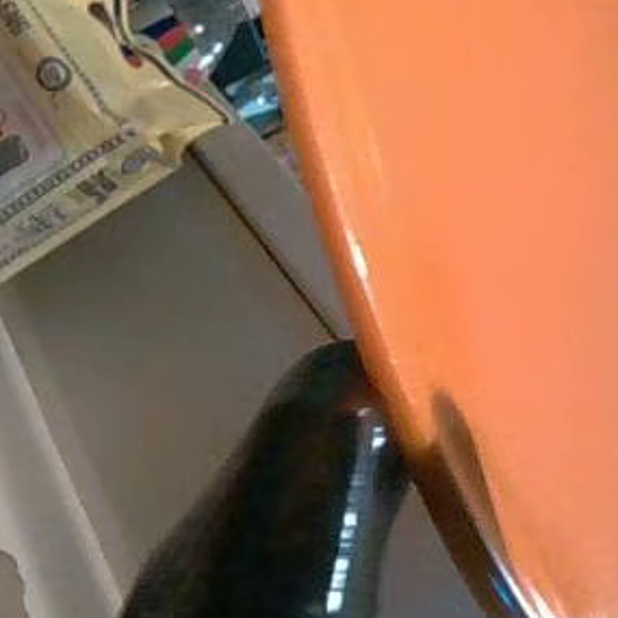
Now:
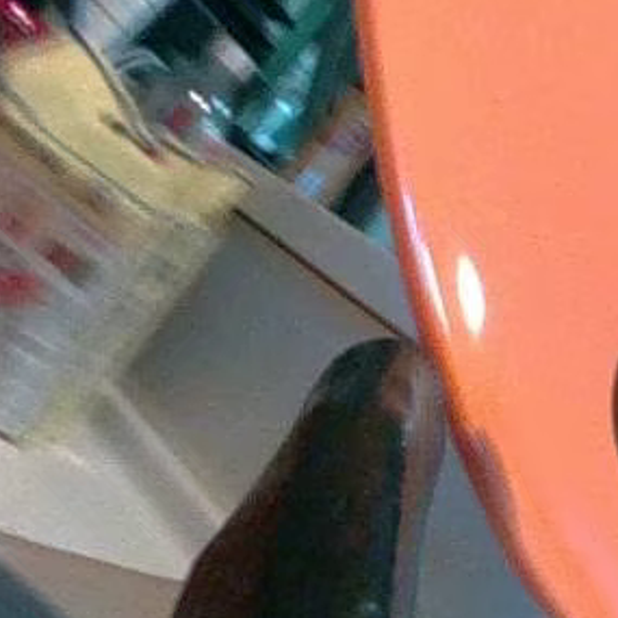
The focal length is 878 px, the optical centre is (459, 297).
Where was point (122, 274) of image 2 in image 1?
[49, 170]
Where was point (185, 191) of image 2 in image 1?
[149, 103]
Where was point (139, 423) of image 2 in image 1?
[5, 348]
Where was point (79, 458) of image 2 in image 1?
out of view
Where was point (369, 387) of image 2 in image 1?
on the gripper
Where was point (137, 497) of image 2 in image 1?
out of view
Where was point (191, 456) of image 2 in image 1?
[53, 402]
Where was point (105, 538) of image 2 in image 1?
out of view
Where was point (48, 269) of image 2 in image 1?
out of view
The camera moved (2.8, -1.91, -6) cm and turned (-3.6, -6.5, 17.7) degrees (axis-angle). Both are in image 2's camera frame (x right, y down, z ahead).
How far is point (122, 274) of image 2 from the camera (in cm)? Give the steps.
In image 1: (49, 170)
Lens distortion: small
Corrected for the turn = (49, 170) rotated by (3.6, 6.5, -17.7) degrees = (135, 232)
Parallax in y = 232 − 274 = -42 px
Pixels from centre = 232 − 297 = -65 px
Depth = (focal length × move down − pixels from centre × move ahead) ÷ parallax = (878 × (-1.91) − (-65) × (-6)) ÷ (-42) = (-1676.98 − 390) ÷ (-42) = -2066.98 ÷ (-42) = 49.2 cm
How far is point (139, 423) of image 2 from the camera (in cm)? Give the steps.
In image 1: (5, 348)
Lens distortion: small
Corrected for the turn = (5, 348) rotated by (3.6, 6.5, -17.7) degrees = (152, 406)
Parallax in y = 406 − 423 = -17 px
Pixels from centre = 406 − 297 = 109 px
Depth = (focal length × move down − pixels from centre × move ahead) ÷ parallax = (878 × (-1.91) − 109 × (-6)) ÷ (-17) = (-1676.98 − (-654)) ÷ (-17) = -1022.98 ÷ (-17) = 60.2 cm
